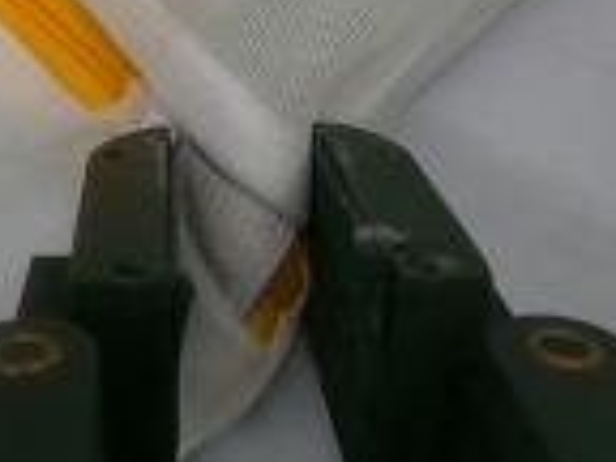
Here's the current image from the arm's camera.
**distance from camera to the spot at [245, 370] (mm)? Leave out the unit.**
98

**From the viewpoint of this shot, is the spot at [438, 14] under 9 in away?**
yes

